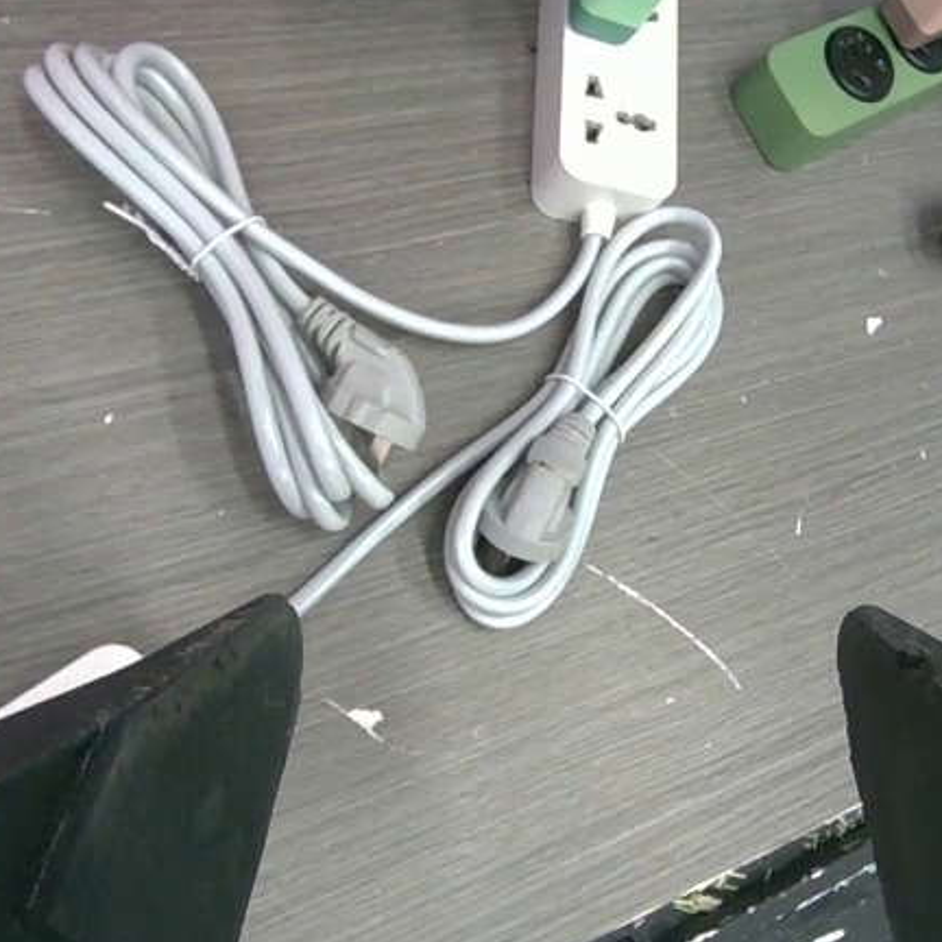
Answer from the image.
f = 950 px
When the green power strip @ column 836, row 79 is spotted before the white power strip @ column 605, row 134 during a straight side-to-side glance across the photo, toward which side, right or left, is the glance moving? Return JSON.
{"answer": "left"}
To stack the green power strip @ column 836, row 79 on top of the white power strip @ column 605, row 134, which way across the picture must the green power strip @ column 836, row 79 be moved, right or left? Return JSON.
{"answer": "left"}
